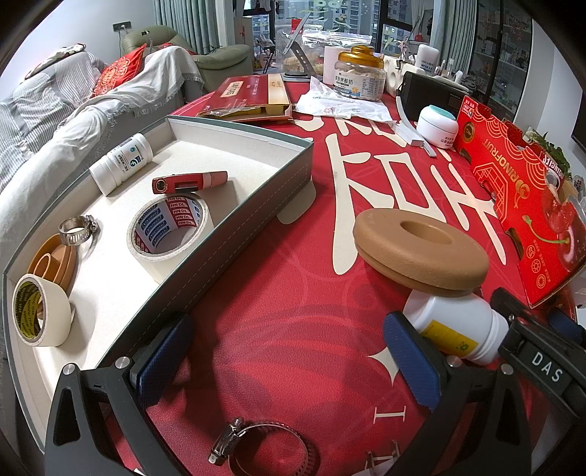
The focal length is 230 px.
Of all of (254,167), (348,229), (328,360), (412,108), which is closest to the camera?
(328,360)

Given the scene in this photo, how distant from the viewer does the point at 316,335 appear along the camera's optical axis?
0.11 m

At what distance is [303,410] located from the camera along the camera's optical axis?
0.280 feet

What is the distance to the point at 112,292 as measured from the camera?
11.5 cm

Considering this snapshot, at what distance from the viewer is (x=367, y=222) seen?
101 millimetres

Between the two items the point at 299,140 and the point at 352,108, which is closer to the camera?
the point at 299,140

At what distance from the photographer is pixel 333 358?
3.96 inches

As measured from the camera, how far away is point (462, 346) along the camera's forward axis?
0.244 feet

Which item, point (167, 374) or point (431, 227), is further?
point (431, 227)

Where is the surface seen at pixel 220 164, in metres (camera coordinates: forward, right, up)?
(0.193, -0.063, 0.080)

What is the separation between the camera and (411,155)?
8.55 inches

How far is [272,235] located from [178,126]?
0.644 ft

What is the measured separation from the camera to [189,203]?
123 mm

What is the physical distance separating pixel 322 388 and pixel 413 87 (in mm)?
395

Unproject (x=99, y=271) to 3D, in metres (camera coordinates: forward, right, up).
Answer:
(0.124, -0.141, -0.016)

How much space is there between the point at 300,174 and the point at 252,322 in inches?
4.10

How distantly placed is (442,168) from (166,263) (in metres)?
0.28
